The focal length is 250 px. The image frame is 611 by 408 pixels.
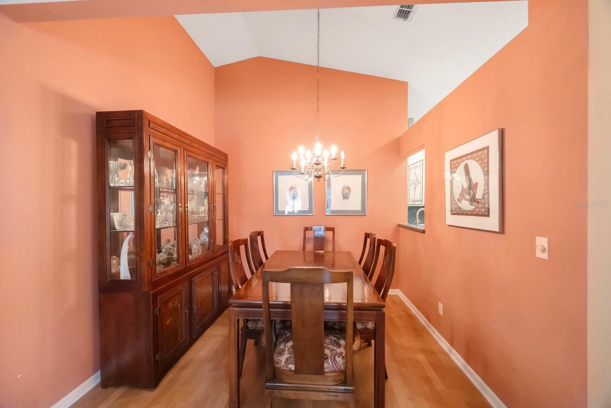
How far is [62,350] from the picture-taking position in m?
1.68

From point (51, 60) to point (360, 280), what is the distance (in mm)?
2636

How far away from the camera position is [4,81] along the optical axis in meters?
1.40

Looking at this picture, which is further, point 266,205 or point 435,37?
point 266,205

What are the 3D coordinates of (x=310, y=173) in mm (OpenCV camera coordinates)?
(73, -428, 3541)

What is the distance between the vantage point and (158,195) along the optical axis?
81.1 inches

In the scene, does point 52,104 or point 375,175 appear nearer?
point 52,104

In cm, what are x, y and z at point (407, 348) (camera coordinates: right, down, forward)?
(98, 137, 238)

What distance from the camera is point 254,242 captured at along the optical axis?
2670 mm

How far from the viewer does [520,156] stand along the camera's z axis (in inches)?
58.7

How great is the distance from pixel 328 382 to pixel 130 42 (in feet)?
10.2

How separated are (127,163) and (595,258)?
9.25 feet

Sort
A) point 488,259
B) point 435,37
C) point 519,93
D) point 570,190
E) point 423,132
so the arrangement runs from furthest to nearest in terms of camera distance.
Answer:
point 423,132 → point 435,37 → point 488,259 → point 519,93 → point 570,190

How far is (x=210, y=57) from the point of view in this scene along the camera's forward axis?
3.67 metres

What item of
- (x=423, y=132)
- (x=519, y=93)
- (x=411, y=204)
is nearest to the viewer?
(x=519, y=93)

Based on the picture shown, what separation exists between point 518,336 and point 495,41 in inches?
93.0

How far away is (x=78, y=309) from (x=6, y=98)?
4.60 feet

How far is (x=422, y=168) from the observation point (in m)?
3.33

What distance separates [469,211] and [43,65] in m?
3.14

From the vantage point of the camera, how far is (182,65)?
10.1ft

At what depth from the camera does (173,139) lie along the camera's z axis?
2195mm

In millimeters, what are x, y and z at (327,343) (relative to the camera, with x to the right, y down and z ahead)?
(136, 863, 1545)

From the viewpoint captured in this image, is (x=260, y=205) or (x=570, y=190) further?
(x=260, y=205)
